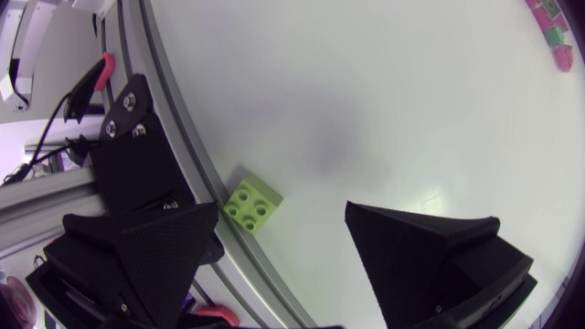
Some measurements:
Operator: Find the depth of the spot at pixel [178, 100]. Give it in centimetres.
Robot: ~16.3 cm
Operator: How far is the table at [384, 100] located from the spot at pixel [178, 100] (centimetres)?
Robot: ~16.7 cm
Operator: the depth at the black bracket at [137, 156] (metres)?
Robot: ~0.112 m
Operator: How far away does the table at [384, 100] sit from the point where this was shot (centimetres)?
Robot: ~13.1 cm
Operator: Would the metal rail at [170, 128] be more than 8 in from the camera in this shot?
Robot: nope
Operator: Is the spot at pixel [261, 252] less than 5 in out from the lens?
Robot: nope
